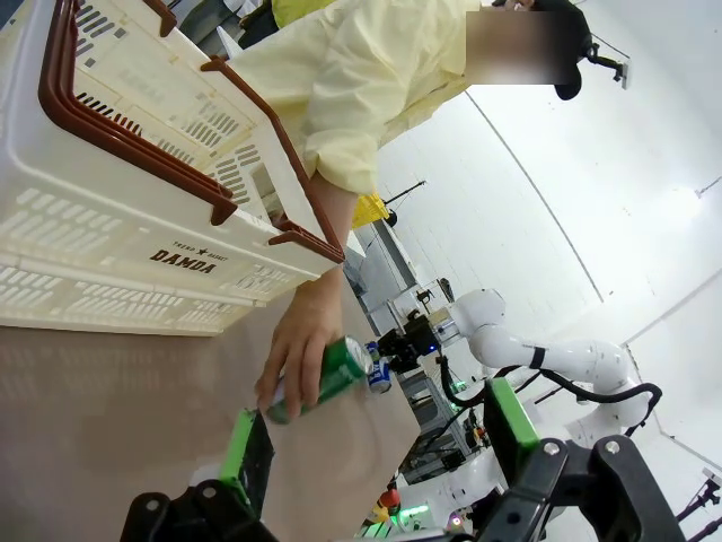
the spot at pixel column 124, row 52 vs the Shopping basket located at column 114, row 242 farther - the spot at pixel column 124, row 52
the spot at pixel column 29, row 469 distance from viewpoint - 20.0 centimetres
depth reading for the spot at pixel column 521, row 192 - 374.6 centimetres
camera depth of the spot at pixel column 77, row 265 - 23.2 centimetres
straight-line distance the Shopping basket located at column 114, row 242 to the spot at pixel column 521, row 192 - 404.4 centimetres
